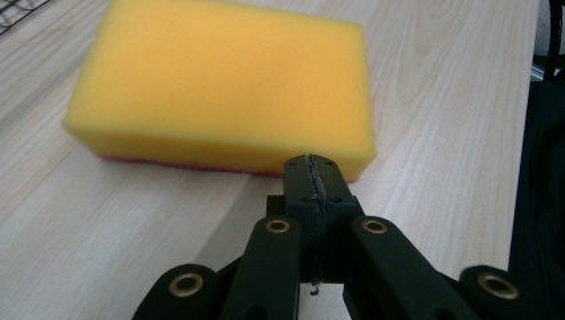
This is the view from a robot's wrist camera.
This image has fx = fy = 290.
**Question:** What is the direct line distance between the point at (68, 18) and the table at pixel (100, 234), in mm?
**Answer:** About 114 mm, straight-line.

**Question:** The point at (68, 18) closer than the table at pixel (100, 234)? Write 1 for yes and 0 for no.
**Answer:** 0

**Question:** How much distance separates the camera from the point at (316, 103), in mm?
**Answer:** 118 mm, roughly.

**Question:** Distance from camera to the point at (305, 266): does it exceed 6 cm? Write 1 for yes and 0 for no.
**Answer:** 1

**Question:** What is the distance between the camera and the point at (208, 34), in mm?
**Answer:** The depth is 122 mm.

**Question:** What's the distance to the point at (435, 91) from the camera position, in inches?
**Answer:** It's roughly 6.6 in from the lens.

